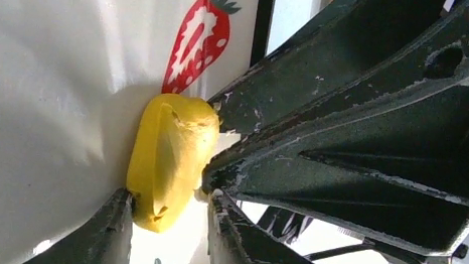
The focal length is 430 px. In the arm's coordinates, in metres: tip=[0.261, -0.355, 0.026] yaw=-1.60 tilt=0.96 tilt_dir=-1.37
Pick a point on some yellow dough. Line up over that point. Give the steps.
Yellow dough: at (179, 123)
Where the gripper would land: (170, 197)
Offset right in the image ≈ 0.010 m
Offset up in the image ≈ 0.023 m
Image right, in the arm's axes = (cos(yaw), sin(yaw)) = (cos(-1.60), sin(-1.60)) = (-0.029, -1.000)
Image up, in the arm's axes = (-sin(yaw), cos(yaw)) = (1.000, -0.029)
Move = offset right * image right + offset up * image up = 0.010 * (-0.029, -1.000) + 0.023 * (1.000, -0.029) = (0.023, -0.011) m
Target = tip + move = (0.261, -0.355) + (0.023, -0.011) = (0.284, -0.366) m
Distance to move = sqrt(0.023^2 + (-0.011)^2) = 0.025 m
Lined up before moving (within 0.02 m)? 0.025 >= 0.02, so no
